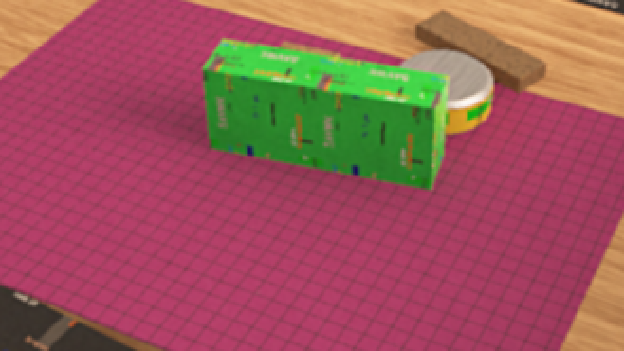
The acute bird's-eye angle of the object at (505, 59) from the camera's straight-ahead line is 42°.
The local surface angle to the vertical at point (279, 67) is 90°.
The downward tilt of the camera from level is 40°.
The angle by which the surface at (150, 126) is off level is 0°.
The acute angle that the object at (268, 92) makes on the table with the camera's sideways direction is 18°.
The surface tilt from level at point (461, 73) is 0°.
